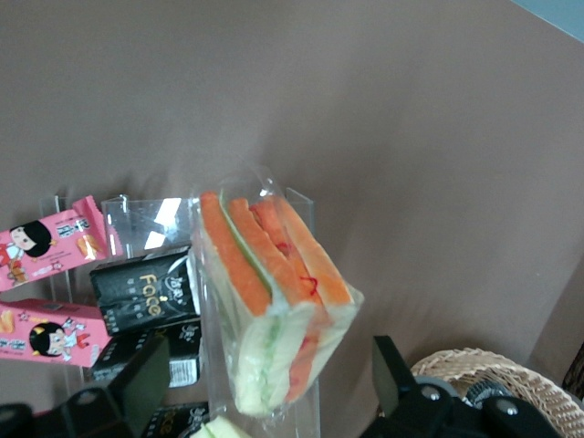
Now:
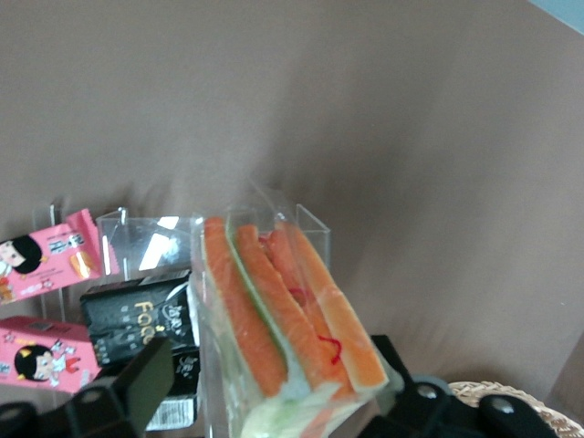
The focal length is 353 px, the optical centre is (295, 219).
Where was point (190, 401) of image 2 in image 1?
[193, 361]
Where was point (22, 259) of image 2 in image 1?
[33, 243]
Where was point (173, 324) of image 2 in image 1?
[175, 294]
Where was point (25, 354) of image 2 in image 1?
[38, 331]
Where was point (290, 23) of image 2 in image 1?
[274, 18]
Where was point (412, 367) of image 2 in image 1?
[400, 339]
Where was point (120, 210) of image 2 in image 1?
[122, 196]
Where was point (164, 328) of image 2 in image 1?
[167, 298]
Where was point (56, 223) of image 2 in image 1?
[61, 210]
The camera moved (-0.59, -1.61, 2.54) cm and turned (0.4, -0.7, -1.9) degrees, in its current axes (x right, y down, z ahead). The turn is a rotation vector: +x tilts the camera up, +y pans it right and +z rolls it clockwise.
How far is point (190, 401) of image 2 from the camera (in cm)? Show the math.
Same point in image 1: (193, 361)
Lens distortion: small
Corrected for the turn = (193, 361) rotated by (-0.4, 0.7, 1.9) degrees = (193, 360)
Shift in y = 360 - 401 = -41 px
Pixels from centre = 360 - 219 = 141 px
Depth = (focal length * move down - pixels from centre * move ahead) / shift = (353 * (-1.61) - 141 * 2.54) / (-41) = (-568.33 - 358.14) / (-41) = -926.47 / (-41) = 22.6 cm
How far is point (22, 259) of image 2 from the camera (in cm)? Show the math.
Same point in image 1: (33, 243)
Lens distortion: small
Corrected for the turn = (33, 243) rotated by (-0.4, 0.7, 1.9) degrees = (39, 237)
Shift in y = 237 - 259 = -22 px
Pixels from centre = 237 - 219 = 18 px
Depth = (focal length * move down - pixels from centre * move ahead) / shift = (353 * (-1.61) - 18 * 2.54) / (-22) = (-568.33 - 45.72) / (-22) = -614.05 / (-22) = 27.9 cm
